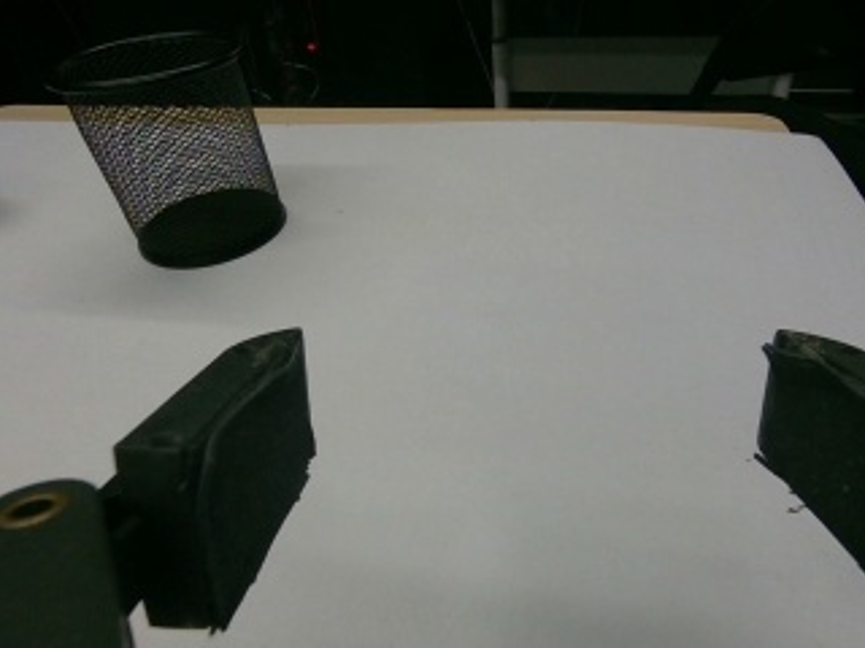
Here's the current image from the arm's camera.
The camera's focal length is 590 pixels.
### The length of the cup is what? Measure in cm.
approximately 12.7cm

### From this photo, how wide is the cup? Measure in cm.
approximately 7.6cm

### How far back from the lens is the cup? Measure in cm.
approximately 25.8cm

